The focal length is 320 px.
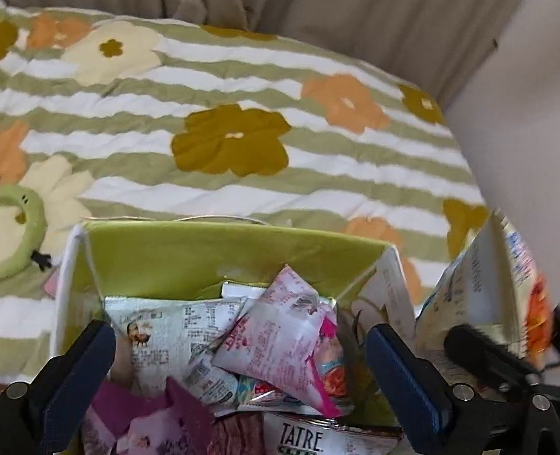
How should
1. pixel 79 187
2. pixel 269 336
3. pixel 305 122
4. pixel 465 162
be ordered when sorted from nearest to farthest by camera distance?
pixel 269 336, pixel 79 187, pixel 305 122, pixel 465 162

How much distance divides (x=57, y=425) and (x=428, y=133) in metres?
1.155

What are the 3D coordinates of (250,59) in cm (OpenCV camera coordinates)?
(-7.5, -49.5, 84.4)

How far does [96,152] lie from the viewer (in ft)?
1.813

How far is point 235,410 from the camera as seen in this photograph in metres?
0.223

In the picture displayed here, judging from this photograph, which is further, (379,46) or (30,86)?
(379,46)

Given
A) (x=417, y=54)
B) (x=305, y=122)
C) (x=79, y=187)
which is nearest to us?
(x=79, y=187)

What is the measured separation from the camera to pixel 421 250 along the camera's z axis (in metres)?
0.716

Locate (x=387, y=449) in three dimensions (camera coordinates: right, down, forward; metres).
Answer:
(0.091, 0.173, 0.198)

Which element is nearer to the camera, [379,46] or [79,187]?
[79,187]

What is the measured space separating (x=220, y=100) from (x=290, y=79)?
0.244m

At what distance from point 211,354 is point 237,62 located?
2.729 feet

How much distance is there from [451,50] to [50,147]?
1443mm

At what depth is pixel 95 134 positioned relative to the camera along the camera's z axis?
572 mm

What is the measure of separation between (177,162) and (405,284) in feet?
1.615

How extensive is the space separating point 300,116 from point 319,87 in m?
0.168

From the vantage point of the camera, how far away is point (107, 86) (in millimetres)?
638

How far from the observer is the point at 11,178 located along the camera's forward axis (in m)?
0.447

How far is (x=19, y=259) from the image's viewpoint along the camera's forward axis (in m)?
0.388

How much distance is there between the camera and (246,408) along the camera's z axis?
21.1cm

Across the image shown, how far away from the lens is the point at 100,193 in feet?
1.671

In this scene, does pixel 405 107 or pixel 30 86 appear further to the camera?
pixel 405 107

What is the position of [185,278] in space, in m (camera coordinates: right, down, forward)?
(-0.077, 0.042, 0.252)
